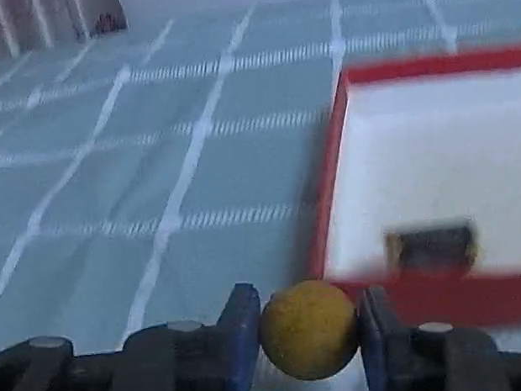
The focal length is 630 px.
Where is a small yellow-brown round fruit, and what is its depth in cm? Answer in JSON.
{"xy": [308, 322], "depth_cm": 13.3}
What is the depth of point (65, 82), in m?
0.539
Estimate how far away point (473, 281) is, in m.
0.205
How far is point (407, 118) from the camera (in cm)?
37.0
